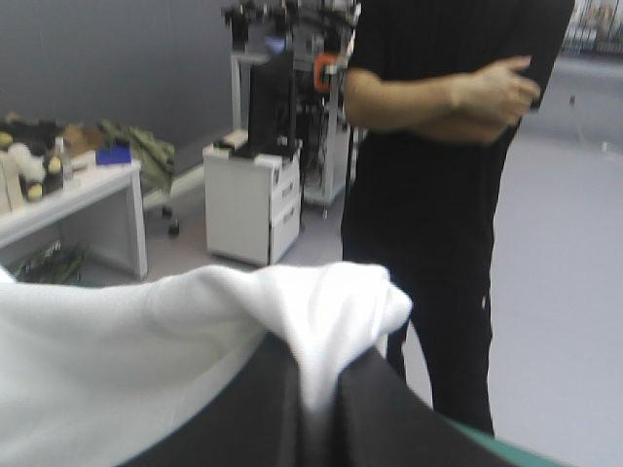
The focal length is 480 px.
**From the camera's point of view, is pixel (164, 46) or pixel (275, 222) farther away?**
pixel (164, 46)

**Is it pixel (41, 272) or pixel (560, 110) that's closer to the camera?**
pixel (41, 272)

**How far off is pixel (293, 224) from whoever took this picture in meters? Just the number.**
2.61

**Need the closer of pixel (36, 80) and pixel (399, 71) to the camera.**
pixel (399, 71)

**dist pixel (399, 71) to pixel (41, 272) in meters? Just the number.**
2.01

